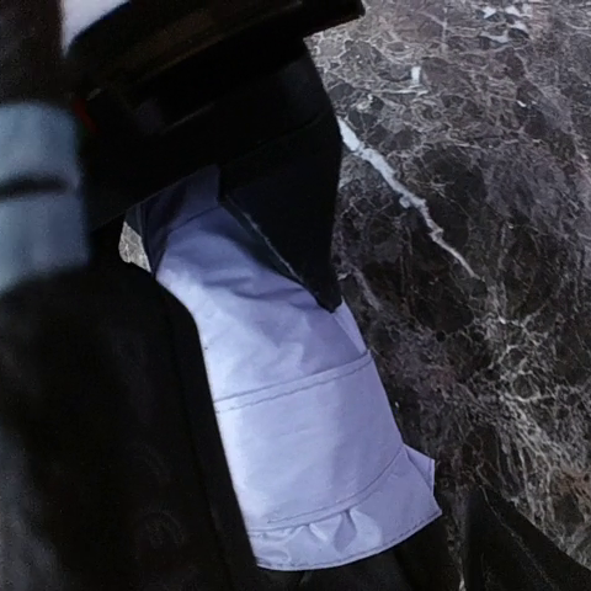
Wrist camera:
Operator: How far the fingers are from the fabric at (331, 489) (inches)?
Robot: 0.6
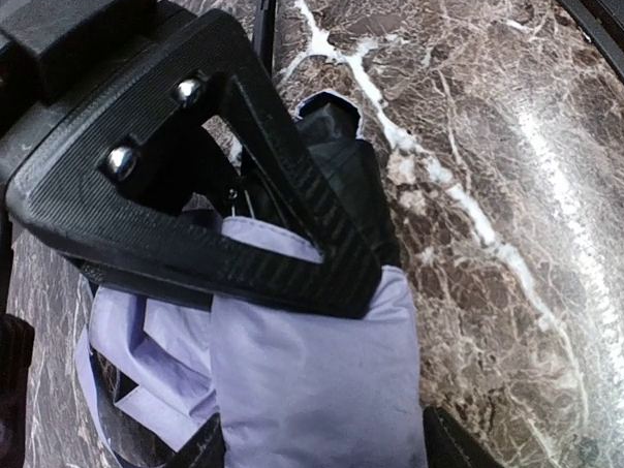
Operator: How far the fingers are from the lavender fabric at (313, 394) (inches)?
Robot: 1.0
